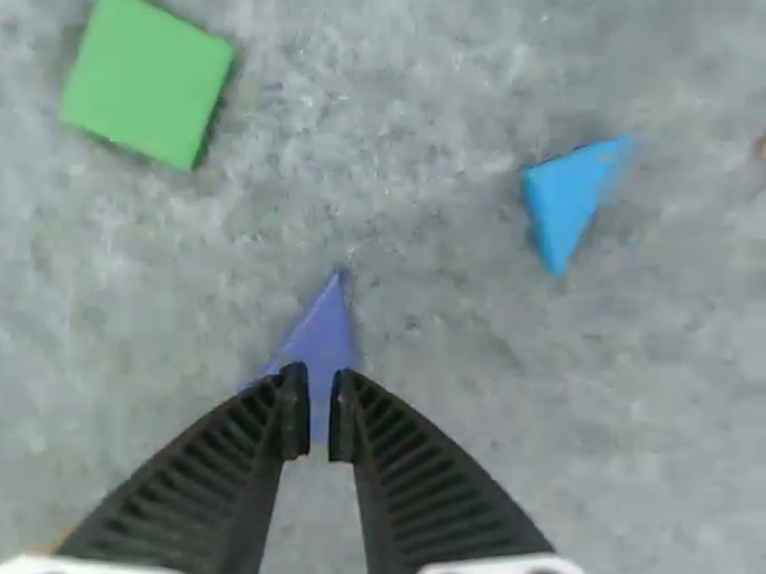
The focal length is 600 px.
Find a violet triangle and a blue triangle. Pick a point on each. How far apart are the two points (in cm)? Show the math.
Violet triangle: pixel (326, 327), depth ≈ 18.5 cm
Blue triangle: pixel (570, 197), depth ≈ 18.6 cm
Gap in the image plane ≈ 8.5 cm
Depth gap = 18.6 - 18.5 = 0.1 cm
Total distance = √(gap in the image plane² + depth gap²) = √(8.5² + 0.1²) = 8.5 cm
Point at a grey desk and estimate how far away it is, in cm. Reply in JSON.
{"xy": [40, 316], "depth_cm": 17.3}
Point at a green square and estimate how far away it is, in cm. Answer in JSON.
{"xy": [147, 77], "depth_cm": 15.7}
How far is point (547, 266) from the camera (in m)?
0.199
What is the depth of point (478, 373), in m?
0.204
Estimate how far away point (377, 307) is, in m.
0.192
